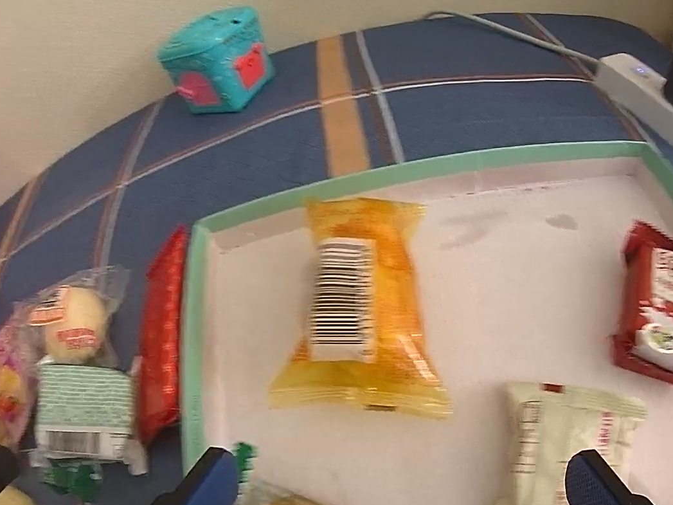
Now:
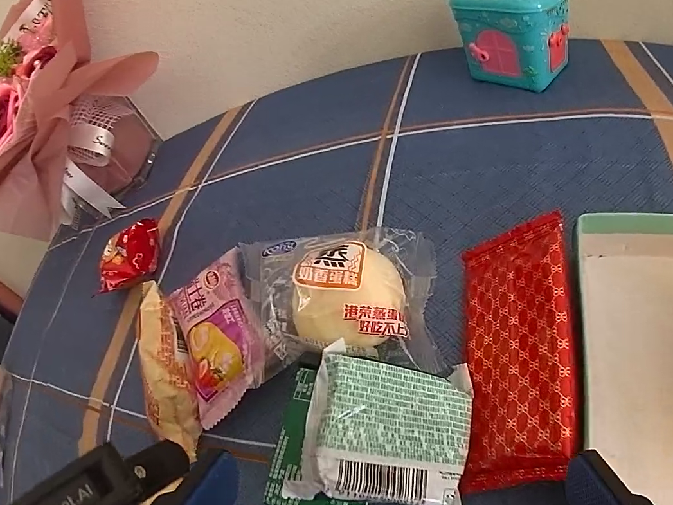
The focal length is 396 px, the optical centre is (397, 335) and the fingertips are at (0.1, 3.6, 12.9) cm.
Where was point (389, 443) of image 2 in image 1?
[75, 416]
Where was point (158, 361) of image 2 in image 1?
out of view
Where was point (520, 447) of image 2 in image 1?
[152, 407]
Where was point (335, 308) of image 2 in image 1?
[52, 335]
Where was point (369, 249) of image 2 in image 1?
[75, 287]
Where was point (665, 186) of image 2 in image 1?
[313, 165]
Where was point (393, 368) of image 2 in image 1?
[77, 368]
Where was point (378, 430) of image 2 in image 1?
[67, 409]
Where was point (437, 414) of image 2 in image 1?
[105, 394]
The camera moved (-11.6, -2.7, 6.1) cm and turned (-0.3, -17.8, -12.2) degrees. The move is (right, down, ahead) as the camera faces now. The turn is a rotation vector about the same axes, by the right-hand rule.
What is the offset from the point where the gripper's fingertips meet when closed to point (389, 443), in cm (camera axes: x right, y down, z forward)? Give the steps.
Same point in image 1: (75, 416)
Lens distortion: too large to triangulate
Depth by eye ≈ 13.5 cm
Right of the camera = (x − centre x) × depth / focal length = (389 − 397) × 13.5 / 396 = -0.3 cm
Down from the camera = (y − centre y) × depth / focal length = (443 − 335) × 13.5 / 396 = 3.7 cm
Offset = (right, down, depth) − fingertips = (-0.3, 3.7, 13.5) − (0.1, 3.6, 12.9) = (-0.4, 0.1, 0.6) cm
Between the fingers? maybe
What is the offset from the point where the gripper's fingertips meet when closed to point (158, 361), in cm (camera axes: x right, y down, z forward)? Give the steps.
Same point in image 1: out of view, so can't triangulate
Depth by eye ≈ 18.7 cm
Right of the camera ≈ -13.0 cm
Down from the camera ≈ 1.4 cm
Offset = (right, down, depth) − fingertips = (-13.0, 1.4, 18.7) − (0.1, 3.6, 12.9) = (-13.1, -2.2, 5.8) cm
Between the fingers? no
